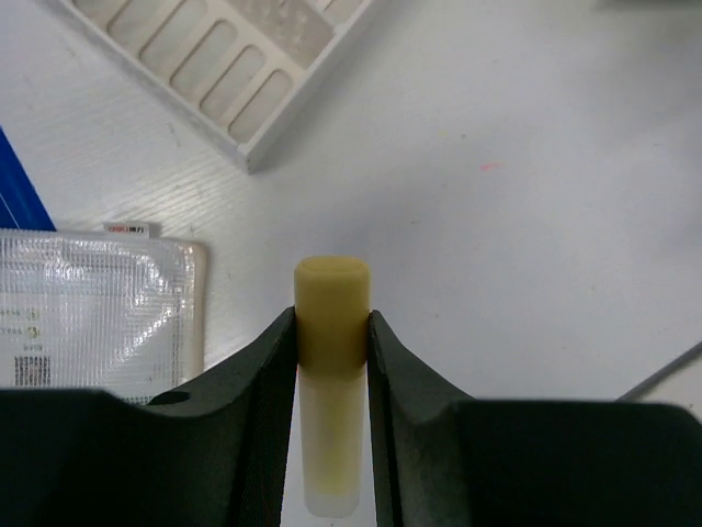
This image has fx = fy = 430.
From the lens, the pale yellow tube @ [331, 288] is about 0.127 m away.
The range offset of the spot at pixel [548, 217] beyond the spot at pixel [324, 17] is 0.140 m.
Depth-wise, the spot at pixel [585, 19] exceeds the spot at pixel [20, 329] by 0.080 m.
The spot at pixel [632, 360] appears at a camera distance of 0.392 m.
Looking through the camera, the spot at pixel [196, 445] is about 0.050 m away.
